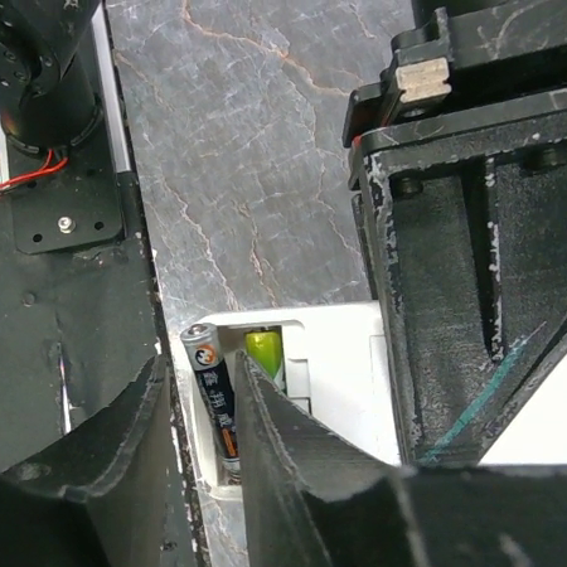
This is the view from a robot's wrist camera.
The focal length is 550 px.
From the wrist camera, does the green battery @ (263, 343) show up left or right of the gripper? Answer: Right, I think.
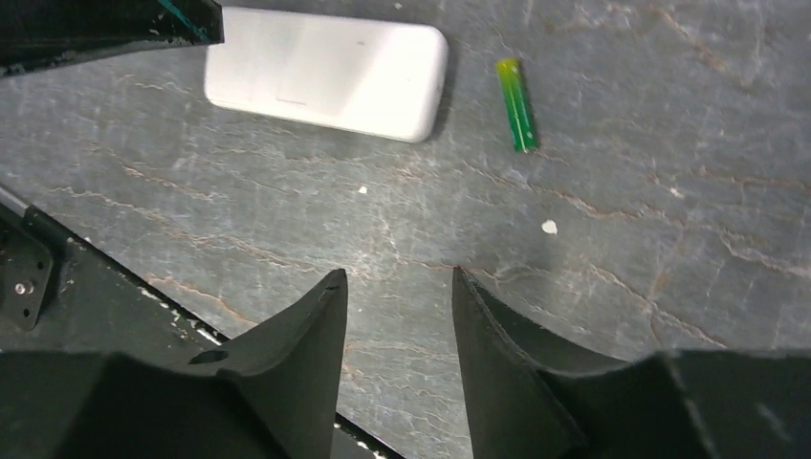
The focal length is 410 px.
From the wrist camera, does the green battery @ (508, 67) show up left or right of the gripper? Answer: Right, I think.
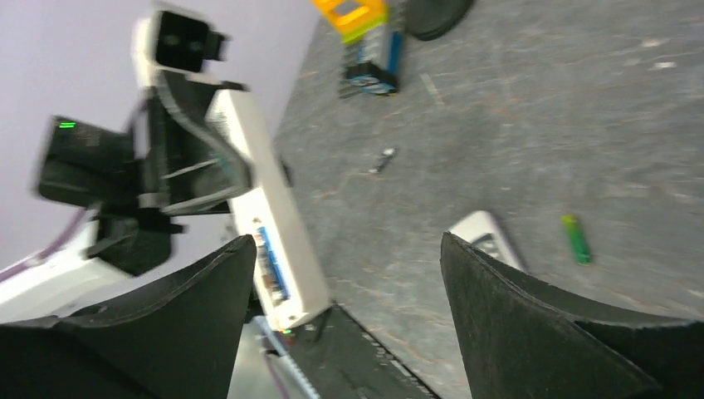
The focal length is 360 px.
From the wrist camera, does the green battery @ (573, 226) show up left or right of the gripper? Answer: Right, I think.
